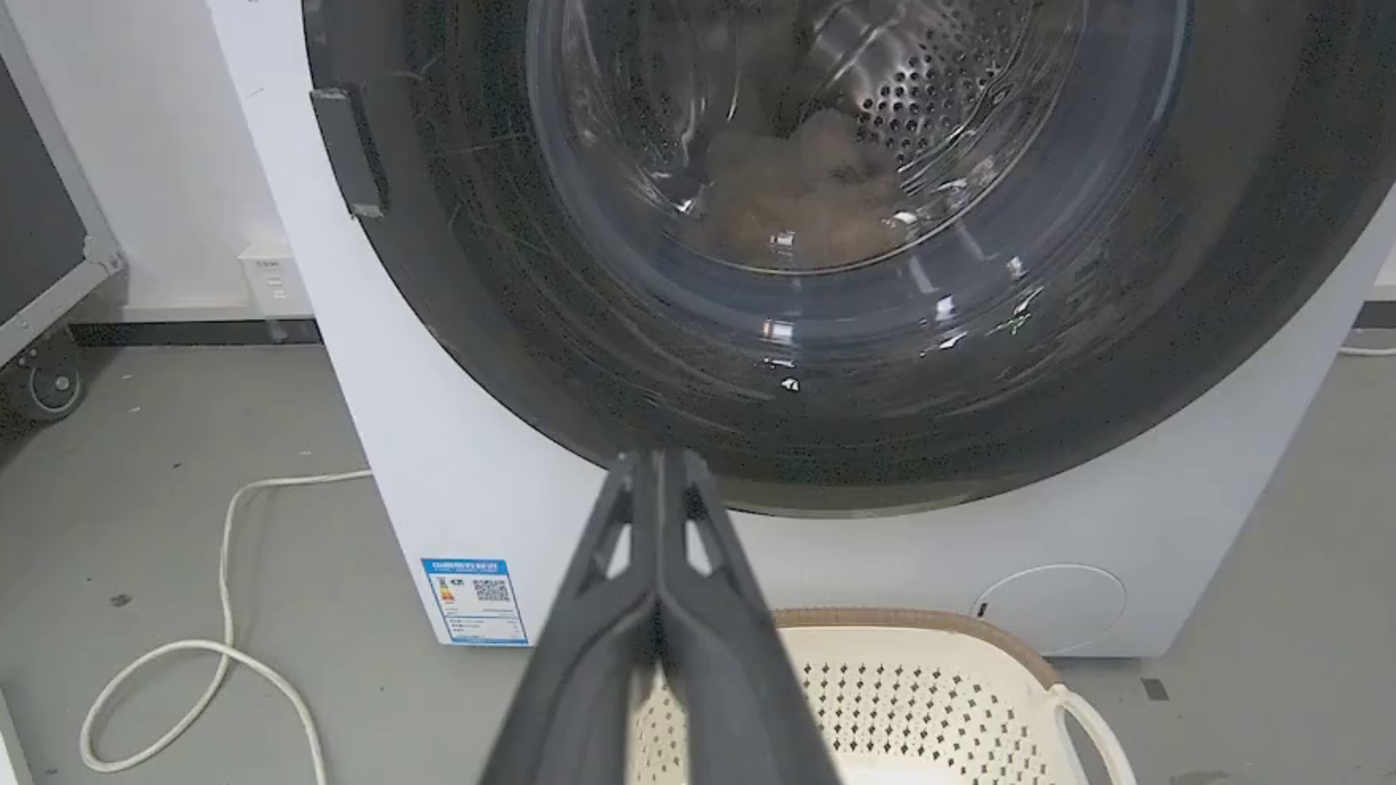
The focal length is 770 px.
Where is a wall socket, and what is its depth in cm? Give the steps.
Position in the image: (267, 264)
Edge pixels: (260, 244), (289, 316)
Size in pixels = sqrt((289 - 260)**2 + (316 - 244)**2) = 78 px
Physical size ~ 10.2 cm
Depth = focal length * physical size / size in pixels = 770 * 10.2 / 78 = 100.7 cm
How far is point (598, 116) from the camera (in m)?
0.409
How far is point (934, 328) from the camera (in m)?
0.432
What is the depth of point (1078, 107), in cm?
39.1
